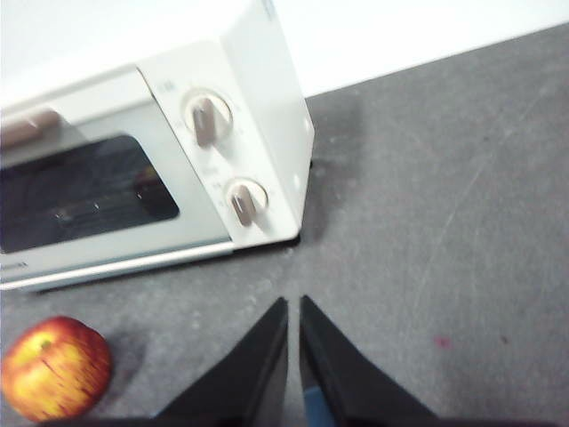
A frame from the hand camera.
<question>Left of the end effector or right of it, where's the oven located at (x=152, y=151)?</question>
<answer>Left!</answer>
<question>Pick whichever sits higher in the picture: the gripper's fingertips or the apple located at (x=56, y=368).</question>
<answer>In the picture, the gripper's fingertips appear higher than the apple located at (x=56, y=368).</answer>
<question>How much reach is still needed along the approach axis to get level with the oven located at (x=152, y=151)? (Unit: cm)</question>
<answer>Around 21.5 centimetres forward.</answer>
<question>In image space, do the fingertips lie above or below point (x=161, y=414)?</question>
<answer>The fingertips appear above point (x=161, y=414) in the photo.</answer>
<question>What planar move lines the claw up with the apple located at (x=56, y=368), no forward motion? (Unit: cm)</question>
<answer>Go 16.5 centimetres left and 13.1 centimetres down.</answer>
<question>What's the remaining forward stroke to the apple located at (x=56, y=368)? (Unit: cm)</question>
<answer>Something like 11.8 centimetres.</answer>
